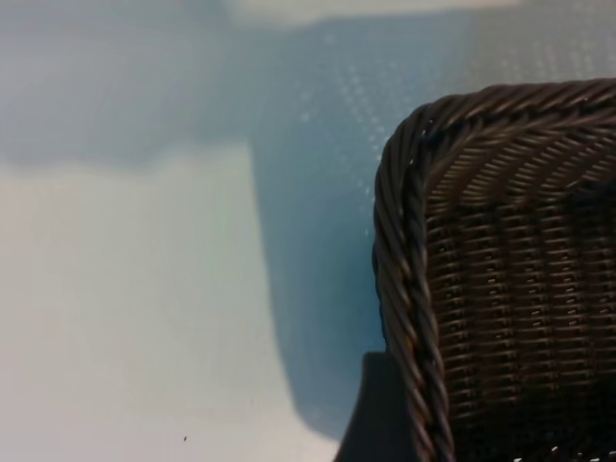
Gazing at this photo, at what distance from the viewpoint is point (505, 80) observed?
22.3 centimetres

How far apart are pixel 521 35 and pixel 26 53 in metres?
0.201

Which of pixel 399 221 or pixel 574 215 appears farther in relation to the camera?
pixel 574 215

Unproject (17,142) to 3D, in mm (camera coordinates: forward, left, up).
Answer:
(171, 101, 26)

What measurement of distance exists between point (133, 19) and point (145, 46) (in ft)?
0.034

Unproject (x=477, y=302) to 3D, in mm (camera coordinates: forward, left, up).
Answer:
(203, -66, -34)

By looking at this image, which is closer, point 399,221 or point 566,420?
point 399,221

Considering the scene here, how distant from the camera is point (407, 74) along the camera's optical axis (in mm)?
211

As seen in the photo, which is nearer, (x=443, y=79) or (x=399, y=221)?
(x=399, y=221)

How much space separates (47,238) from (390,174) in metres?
0.119

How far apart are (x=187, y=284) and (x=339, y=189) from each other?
69 mm

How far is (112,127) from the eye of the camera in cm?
17.9

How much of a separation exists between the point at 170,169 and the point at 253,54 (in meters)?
0.055

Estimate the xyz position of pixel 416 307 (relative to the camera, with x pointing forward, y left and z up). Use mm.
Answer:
(138, -28, -25)

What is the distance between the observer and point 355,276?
200mm

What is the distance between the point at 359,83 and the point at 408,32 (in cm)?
3.2

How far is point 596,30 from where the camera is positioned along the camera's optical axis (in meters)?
0.236

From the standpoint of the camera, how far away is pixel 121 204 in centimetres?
17.9

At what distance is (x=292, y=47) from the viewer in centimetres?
19.8

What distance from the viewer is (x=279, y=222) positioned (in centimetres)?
19.3

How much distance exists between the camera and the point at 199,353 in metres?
0.183
